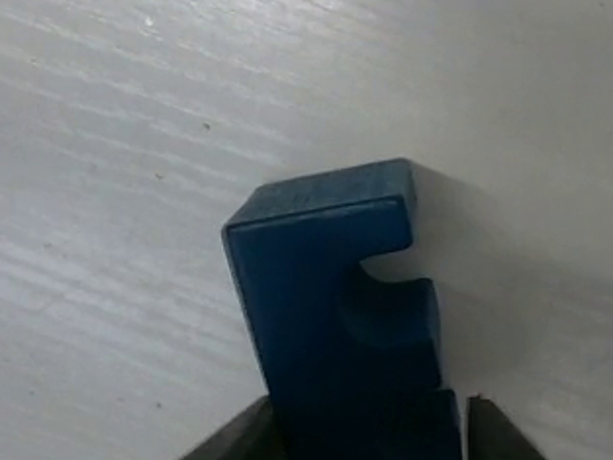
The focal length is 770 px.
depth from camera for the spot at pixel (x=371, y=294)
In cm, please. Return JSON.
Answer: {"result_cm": 14.1}
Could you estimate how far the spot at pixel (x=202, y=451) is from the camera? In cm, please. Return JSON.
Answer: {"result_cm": 11.1}
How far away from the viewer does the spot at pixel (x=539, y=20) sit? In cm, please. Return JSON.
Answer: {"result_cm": 13.4}
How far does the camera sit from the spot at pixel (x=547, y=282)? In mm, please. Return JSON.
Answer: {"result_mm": 145}
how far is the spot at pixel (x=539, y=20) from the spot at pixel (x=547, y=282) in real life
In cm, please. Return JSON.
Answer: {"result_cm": 4.8}
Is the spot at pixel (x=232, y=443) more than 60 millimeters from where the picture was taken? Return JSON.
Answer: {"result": true}
